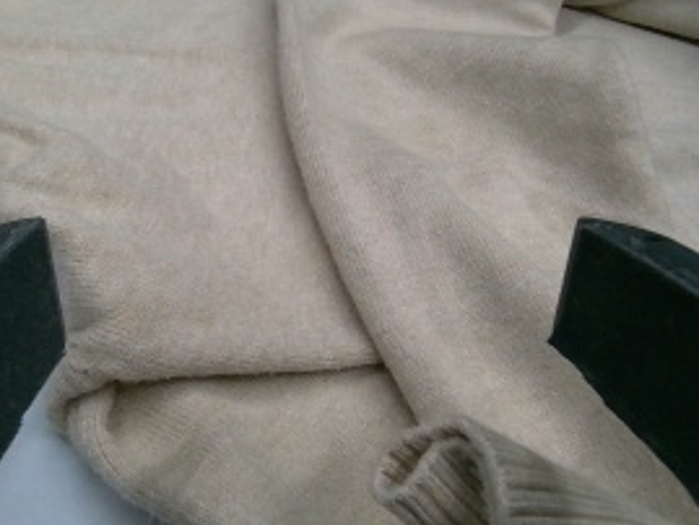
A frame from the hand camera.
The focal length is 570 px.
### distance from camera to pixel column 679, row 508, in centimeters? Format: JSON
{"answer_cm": 12}

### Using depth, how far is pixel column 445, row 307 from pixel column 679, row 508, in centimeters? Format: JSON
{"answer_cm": 7}

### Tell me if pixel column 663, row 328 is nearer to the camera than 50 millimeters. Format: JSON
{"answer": false}

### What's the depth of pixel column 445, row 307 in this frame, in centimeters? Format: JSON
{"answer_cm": 16}

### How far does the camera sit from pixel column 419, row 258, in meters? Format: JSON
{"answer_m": 0.17}

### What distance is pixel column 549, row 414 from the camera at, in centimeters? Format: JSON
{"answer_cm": 14}

